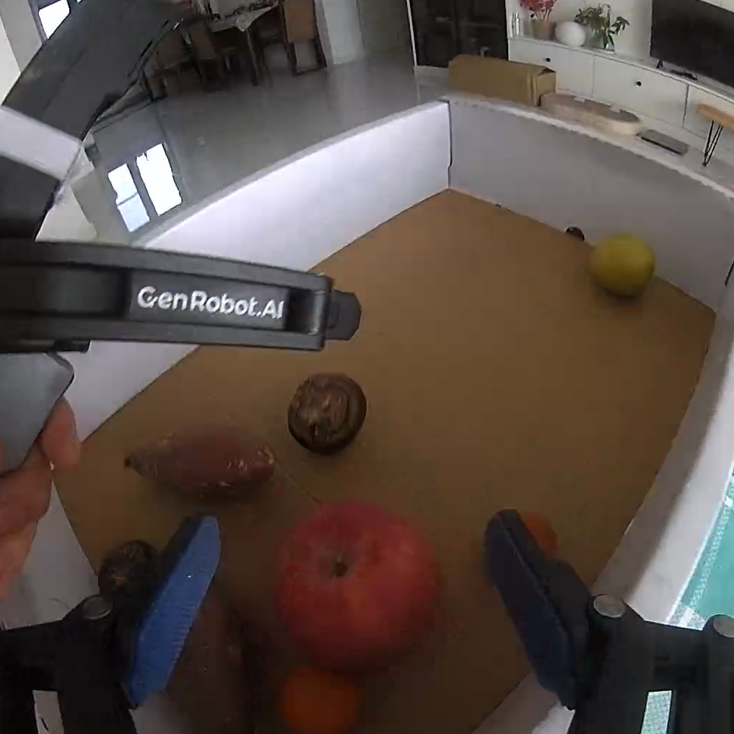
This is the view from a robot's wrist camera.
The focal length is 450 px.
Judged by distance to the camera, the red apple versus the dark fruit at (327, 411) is closer.
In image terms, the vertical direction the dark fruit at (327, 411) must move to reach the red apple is down.
